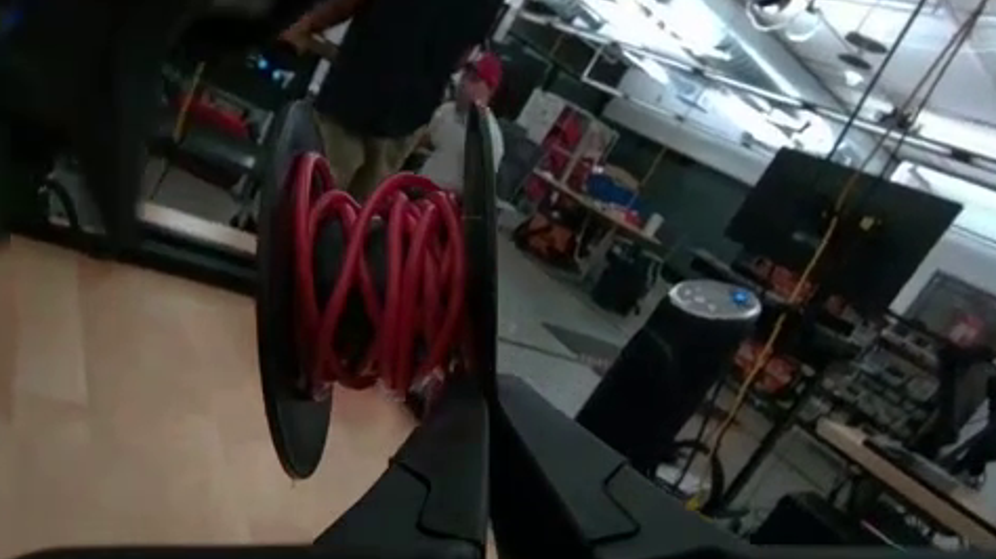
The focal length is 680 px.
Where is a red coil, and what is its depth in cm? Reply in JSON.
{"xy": [417, 316], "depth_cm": 11.4}
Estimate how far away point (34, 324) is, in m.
0.48
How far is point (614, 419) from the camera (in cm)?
100.9
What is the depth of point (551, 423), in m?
0.08
